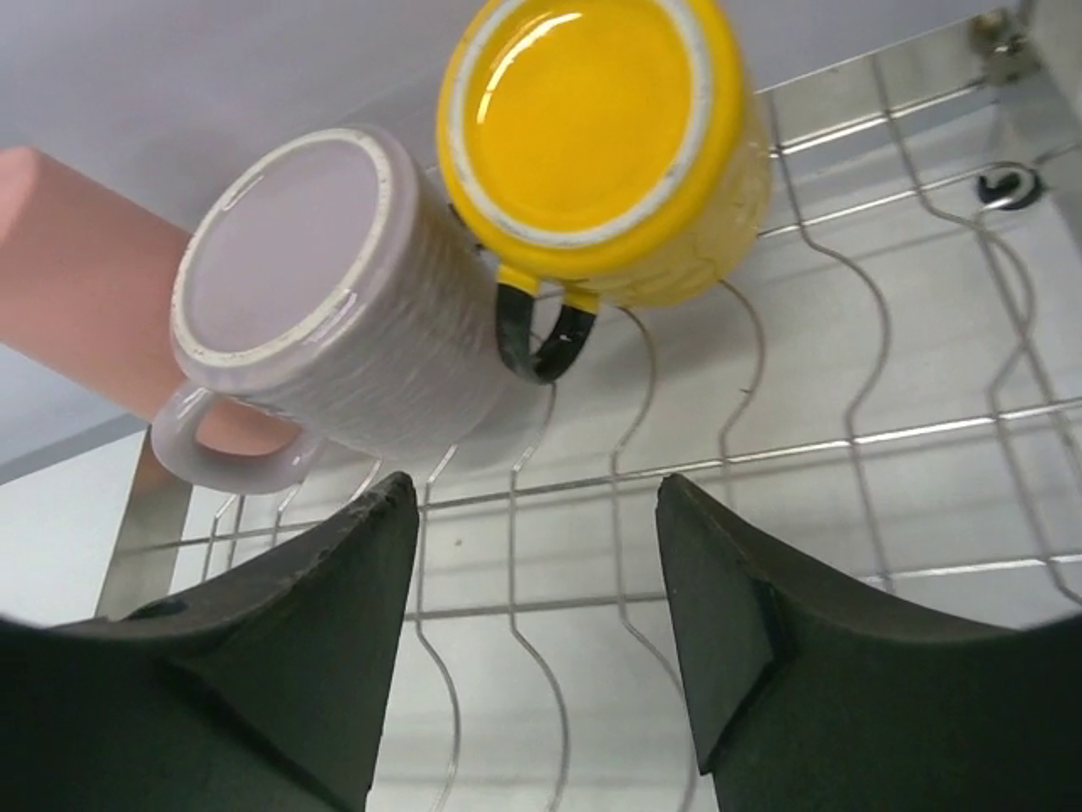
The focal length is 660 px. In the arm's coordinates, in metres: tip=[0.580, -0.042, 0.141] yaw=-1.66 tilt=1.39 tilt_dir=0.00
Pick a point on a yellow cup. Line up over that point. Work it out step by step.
Yellow cup: pixel (602, 136)
Spot straight below the gripper: (675, 593)
Offset right in the picture ≈ 0.027 m (as if seen from straight overhead; perspective puts the point's pixel left of the landing spot)
Offset up in the picture ≈ 0.084 m
Picture right, in the arm's axes = (cos(yaw), sin(yaw)) = (cos(-1.66), sin(-1.66)) = (-0.089, -0.996)
Picture up, in the arm's axes = (-sin(yaw), cos(yaw)) = (0.996, -0.089)
Move = offset right · picture right + offset up · picture up = 0.027 · (-0.089, -0.996) + 0.084 · (0.996, -0.089) = (0.081, -0.034) m
Target = tip + move = (0.580, -0.042) + (0.081, -0.034) = (0.661, -0.076) m
Length of the move = √(0.081² + (-0.034)²) = 0.088 m
Lined up before moving (within 0.02 m)? 0.088 ≥ 0.02, so no
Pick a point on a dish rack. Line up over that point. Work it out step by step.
Dish rack: pixel (873, 393)
Spot straight below the gripper: (675, 593)
Offset right in the picture ≈ 0.081 m
Offset up in the picture ≈ 0.066 m
Picture right, in the arm's axes = (cos(yaw), sin(yaw)) = (cos(-1.66), sin(-1.66)) = (-0.089, -0.996)
Picture up, in the arm's axes = (-sin(yaw), cos(yaw)) = (0.996, -0.089)
Move = offset right · picture right + offset up · picture up = 0.081 · (-0.089, -0.996) + 0.066 · (0.996, -0.089) = (0.059, -0.087) m
Target = tip + move = (0.580, -0.042) + (0.059, -0.087) = (0.639, -0.129) m
Length of the move = √(0.059² + (-0.087)²) = 0.105 m
Lined up before moving (within 0.02 m)? 0.105 ≥ 0.02, so no
